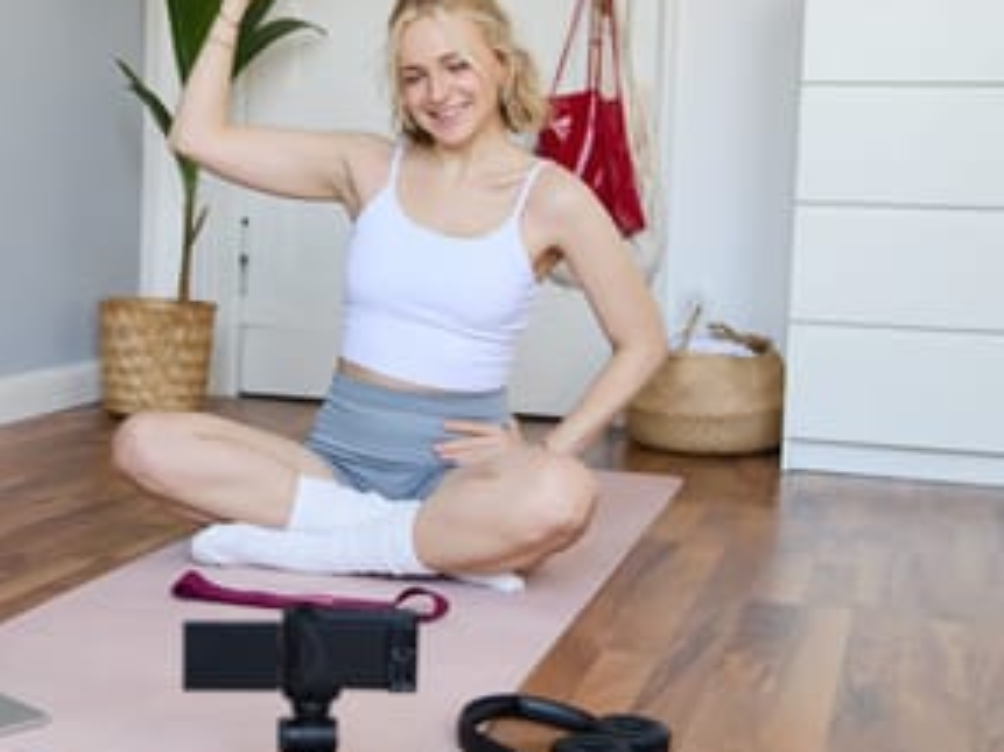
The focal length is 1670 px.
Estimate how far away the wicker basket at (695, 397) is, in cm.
357.2
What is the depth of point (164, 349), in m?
3.840
